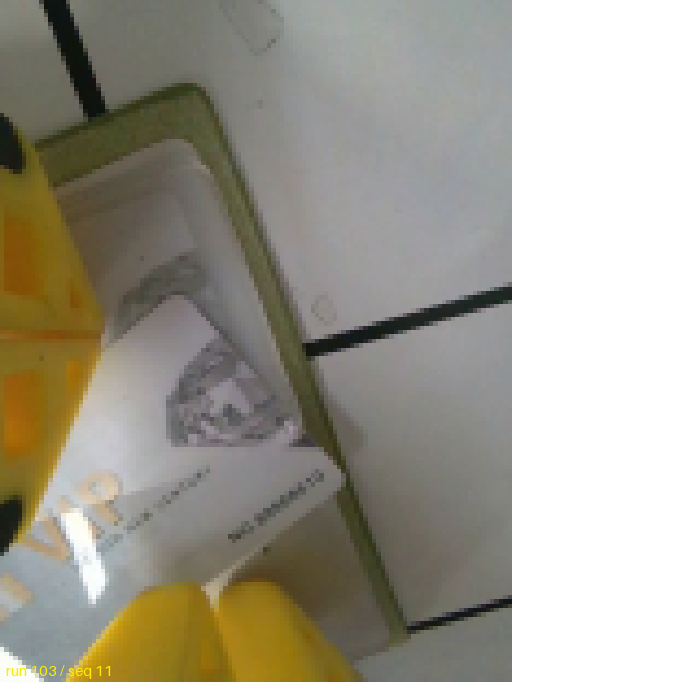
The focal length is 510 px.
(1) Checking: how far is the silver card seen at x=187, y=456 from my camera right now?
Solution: 4.2in
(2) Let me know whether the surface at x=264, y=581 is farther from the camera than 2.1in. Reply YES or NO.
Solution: YES
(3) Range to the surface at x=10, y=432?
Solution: 2.9in
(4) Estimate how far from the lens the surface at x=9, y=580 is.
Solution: 4.6in
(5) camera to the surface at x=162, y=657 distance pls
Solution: 3.2in
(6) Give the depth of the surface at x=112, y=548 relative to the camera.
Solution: 4.5in
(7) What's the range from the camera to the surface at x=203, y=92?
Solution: 3.4in
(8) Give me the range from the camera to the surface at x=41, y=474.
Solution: 2.7in
